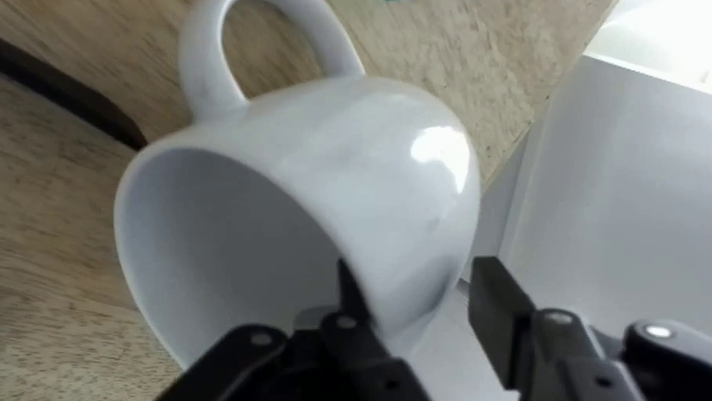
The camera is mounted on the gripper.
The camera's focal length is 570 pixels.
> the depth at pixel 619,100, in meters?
0.468 meters
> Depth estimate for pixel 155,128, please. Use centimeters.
18.6 centimeters
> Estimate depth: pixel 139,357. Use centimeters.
22.4 centimeters
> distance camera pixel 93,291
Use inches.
7.7 inches
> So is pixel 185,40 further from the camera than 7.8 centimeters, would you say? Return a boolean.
True
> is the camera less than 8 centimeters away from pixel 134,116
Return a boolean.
False
